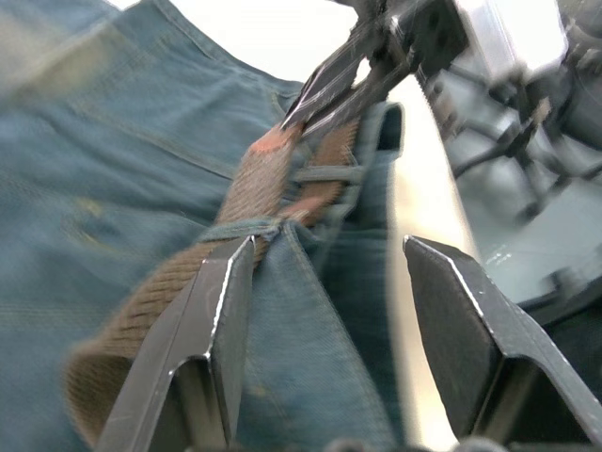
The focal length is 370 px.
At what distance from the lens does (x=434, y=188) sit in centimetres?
32.9

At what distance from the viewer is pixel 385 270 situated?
8.99 inches

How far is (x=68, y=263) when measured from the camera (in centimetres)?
20.3

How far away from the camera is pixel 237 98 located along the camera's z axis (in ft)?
1.14

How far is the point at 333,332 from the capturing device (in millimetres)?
127

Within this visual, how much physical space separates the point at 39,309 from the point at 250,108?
9.15 inches

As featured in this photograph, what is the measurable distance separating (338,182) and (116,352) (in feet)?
0.56

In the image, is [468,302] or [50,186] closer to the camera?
[468,302]

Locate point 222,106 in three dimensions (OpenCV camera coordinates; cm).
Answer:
(-6.9, -10.4, 33.1)

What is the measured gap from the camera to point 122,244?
0.22m

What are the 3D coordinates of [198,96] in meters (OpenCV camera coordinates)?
(-0.090, -0.114, 0.332)

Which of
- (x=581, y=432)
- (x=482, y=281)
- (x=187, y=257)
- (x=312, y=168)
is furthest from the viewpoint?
(x=312, y=168)

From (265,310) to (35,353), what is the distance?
0.408 feet

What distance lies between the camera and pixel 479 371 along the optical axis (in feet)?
0.21

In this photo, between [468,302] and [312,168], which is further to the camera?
[312,168]

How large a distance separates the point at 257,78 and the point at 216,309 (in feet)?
1.15

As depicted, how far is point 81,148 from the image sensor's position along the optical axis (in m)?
0.26

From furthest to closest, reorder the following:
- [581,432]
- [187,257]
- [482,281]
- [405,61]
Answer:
[405,61] → [187,257] → [482,281] → [581,432]

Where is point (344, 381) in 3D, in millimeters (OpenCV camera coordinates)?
(15, 53, 125)

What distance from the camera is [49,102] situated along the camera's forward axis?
287mm

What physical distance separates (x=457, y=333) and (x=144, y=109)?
30.2 centimetres

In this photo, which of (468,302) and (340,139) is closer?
(468,302)

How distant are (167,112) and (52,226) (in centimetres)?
13.5
